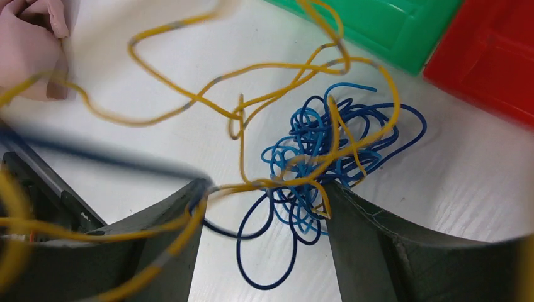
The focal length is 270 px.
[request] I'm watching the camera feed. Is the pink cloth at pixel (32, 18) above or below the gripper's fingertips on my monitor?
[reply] above
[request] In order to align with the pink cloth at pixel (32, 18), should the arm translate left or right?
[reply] left
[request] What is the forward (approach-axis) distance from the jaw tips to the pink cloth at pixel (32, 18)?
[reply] ~246 mm
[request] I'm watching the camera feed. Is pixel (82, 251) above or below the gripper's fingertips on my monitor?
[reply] below
